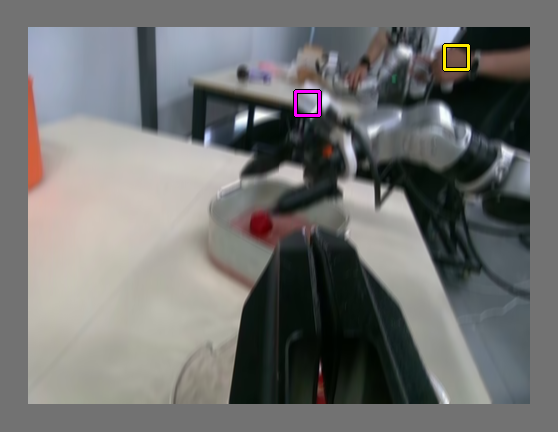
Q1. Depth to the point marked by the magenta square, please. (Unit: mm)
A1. Around 316 millimetres

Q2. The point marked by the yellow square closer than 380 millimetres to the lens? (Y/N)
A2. N

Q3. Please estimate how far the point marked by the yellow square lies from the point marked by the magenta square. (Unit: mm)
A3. Around 813 millimetres

